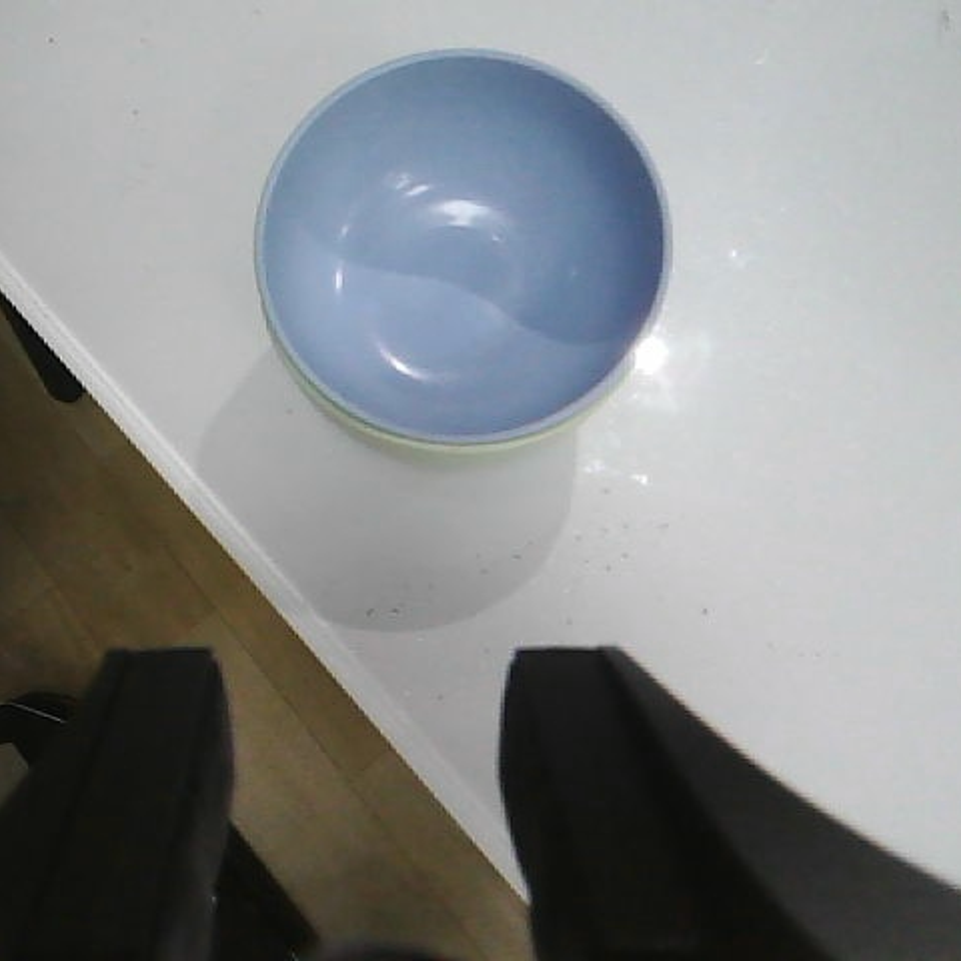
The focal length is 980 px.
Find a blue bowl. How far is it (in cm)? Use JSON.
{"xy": [461, 229], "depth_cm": 37.8}
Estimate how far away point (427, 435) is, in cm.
30.7
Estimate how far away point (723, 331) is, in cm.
38.9
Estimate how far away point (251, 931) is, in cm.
95.3
